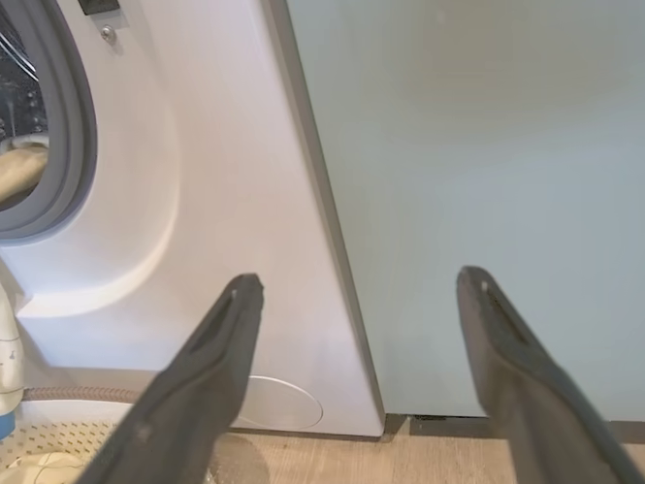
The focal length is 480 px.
front-most of point 454,453, point 167,109: point 167,109
point 167,109 to point 316,459 straight line: 0.41 meters
depth diff point 262,429 - point 201,354: 0.49 meters
point 347,78 camera depth: 0.25 meters
depth to point 316,459: 0.54 meters
point 48,413 depth value: 0.52 meters
